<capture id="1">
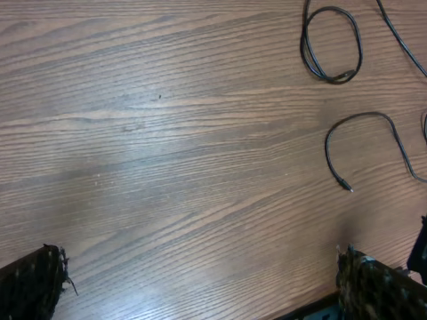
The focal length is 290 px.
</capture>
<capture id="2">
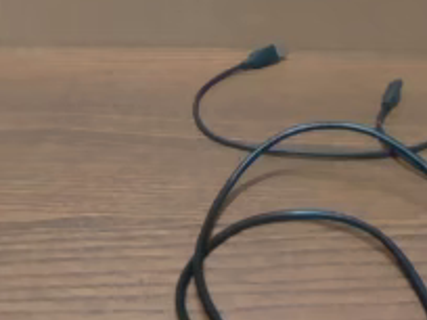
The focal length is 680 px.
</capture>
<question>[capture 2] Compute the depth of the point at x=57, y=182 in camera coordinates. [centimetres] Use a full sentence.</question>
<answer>The distance between the lens and the point at x=57, y=182 is 44.1 centimeters.</answer>
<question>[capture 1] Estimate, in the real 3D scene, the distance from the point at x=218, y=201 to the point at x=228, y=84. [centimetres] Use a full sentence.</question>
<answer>The point at x=218, y=201 and the point at x=228, y=84 are 17.8 centimeters apart.</answer>
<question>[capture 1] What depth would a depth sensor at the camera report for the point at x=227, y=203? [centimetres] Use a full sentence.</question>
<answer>Measured from the camera, the point at x=227, y=203 is 44.0 centimeters away.</answer>
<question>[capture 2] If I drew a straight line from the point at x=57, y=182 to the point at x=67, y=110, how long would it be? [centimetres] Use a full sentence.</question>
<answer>The actual distance between the point at x=57, y=182 and the point at x=67, y=110 is close to 9.9 centimeters.</answer>
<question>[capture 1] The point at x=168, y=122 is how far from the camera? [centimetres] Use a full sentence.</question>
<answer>The photo places the point at x=168, y=122 at a depth of 40.9 centimeters.</answer>
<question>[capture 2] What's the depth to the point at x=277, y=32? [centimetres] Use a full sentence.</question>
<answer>The camera is separated from the point at x=277, y=32 by 62.5 centimeters.</answer>
